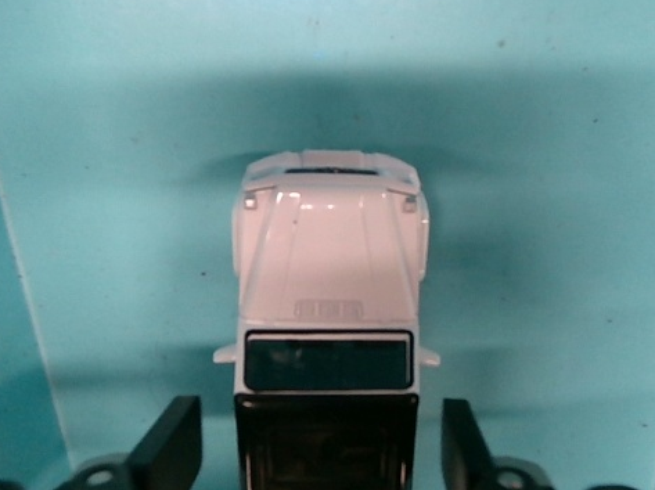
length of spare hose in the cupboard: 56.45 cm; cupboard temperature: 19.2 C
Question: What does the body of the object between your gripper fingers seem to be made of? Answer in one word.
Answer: Plastic

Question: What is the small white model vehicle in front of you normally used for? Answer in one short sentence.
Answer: It is normally used for play or display.

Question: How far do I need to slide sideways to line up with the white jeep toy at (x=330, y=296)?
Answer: Right 3 mm.

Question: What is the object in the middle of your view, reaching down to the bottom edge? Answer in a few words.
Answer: A white toy jeep

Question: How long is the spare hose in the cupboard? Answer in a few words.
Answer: 56.45 cm

